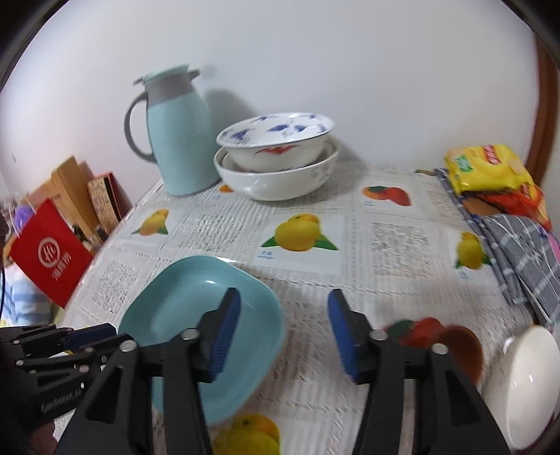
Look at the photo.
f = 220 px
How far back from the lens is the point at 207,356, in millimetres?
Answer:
Somewhere near 66mm.
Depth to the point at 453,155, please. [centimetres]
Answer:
29.1cm, roughly.
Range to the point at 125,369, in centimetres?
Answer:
Close to 4.9cm.
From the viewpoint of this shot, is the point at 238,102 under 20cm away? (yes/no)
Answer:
No.
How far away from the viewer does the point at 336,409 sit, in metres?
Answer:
Around 0.130m.
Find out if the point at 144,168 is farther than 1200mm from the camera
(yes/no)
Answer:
No.
